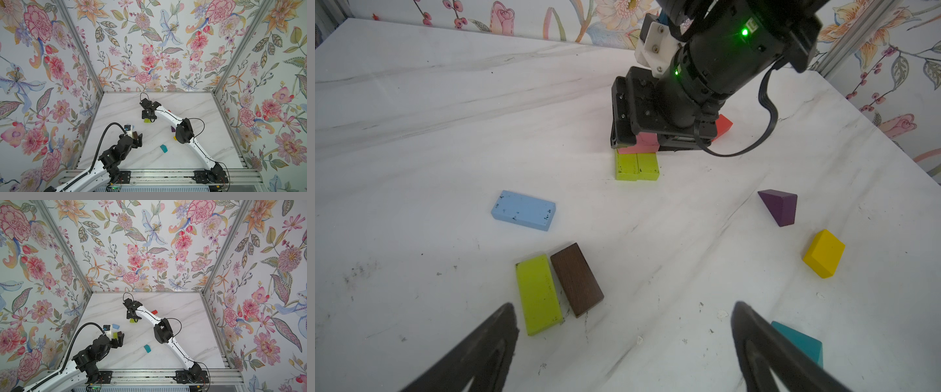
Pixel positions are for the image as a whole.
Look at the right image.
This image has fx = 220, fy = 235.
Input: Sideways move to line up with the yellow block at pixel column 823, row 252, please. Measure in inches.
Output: Right by 10.3 inches
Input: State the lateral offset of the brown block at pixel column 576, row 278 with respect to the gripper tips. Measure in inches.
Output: Left by 1.8 inches
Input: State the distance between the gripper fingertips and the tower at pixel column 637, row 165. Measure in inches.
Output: 9.0 inches
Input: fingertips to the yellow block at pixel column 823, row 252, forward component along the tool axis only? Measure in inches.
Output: 6.2 inches
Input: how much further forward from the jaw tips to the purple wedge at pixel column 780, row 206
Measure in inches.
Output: 8.0 inches
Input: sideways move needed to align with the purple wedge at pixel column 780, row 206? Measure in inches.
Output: Right by 8.8 inches
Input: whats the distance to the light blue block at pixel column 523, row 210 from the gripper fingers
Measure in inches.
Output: 7.4 inches
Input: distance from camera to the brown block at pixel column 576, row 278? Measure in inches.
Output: 8.5 inches
